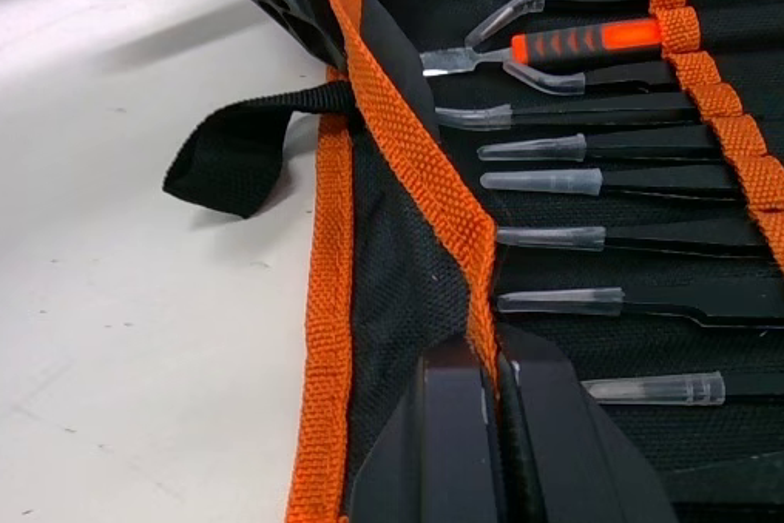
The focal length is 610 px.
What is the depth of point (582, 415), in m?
0.070
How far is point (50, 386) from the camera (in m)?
0.119
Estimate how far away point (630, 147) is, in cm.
14.2
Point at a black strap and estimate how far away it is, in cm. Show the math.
Position in the image: (244, 148)
Edges: (222, 108), (283, 162)
Size in the image = √((283 − 222)² + (162 − 108)²) = 81 px
Real size ≈ 1.9 cm
Depth = focal length × real size ÷ size in the image = 610 × 1.9 ÷ 81 = 14.3 cm
